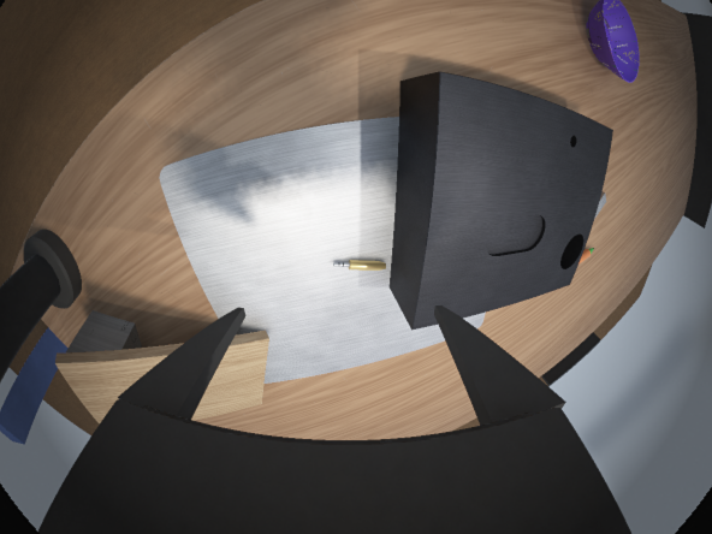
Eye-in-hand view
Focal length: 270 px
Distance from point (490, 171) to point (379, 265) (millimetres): 121
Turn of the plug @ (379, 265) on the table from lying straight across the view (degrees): 10
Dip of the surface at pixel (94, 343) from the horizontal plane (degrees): 90
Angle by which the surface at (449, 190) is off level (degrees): 0
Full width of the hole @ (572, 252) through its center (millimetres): 42
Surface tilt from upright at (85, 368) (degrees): 66
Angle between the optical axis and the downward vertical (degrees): 35
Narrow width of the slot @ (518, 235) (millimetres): 33
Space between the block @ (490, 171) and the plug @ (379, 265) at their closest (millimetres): 7
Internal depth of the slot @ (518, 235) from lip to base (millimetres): 4
